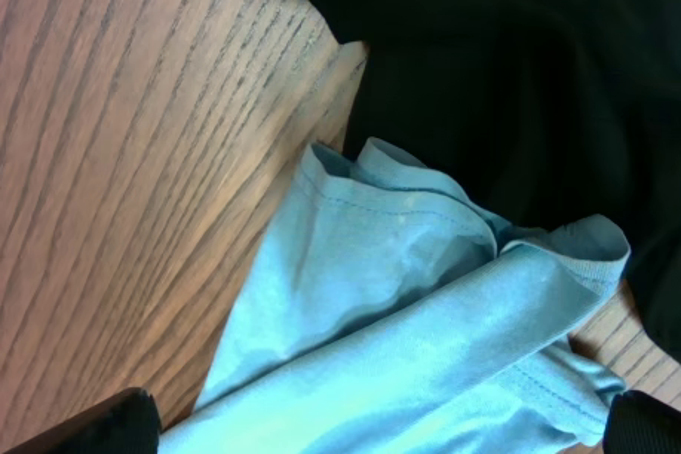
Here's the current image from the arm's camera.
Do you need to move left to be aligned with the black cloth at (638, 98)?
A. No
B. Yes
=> A
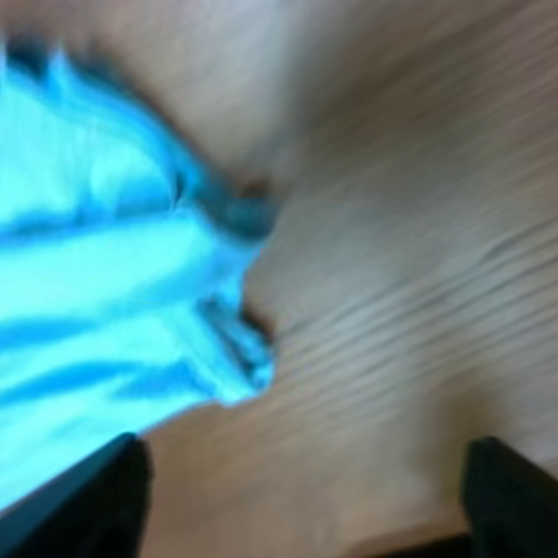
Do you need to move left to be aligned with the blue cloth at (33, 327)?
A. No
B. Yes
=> B
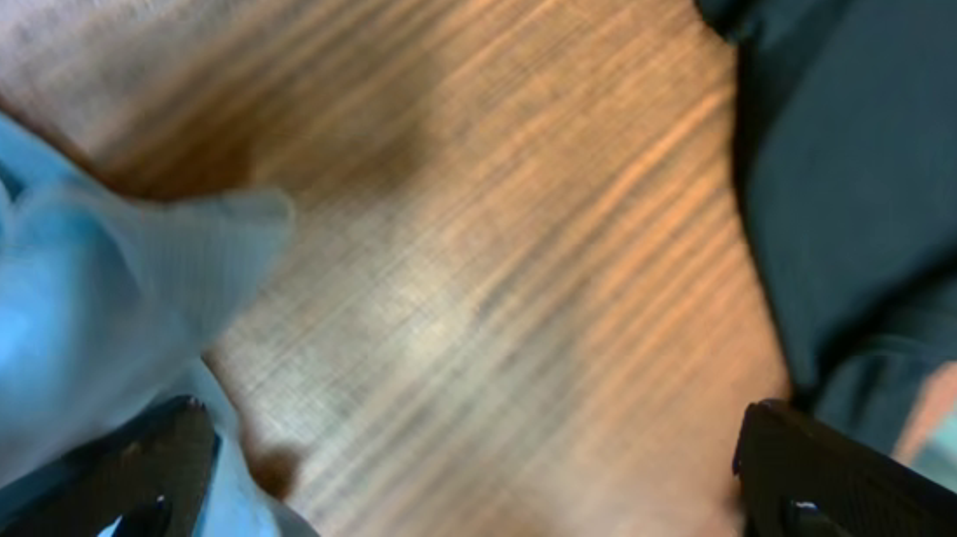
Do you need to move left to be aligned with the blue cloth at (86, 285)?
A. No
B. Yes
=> B
